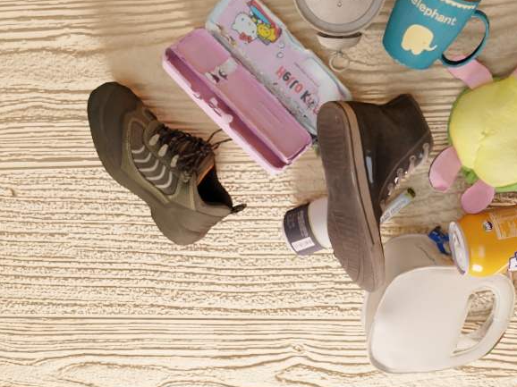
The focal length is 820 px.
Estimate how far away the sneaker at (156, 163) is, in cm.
103.2
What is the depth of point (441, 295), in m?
1.044
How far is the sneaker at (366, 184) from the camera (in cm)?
98.1
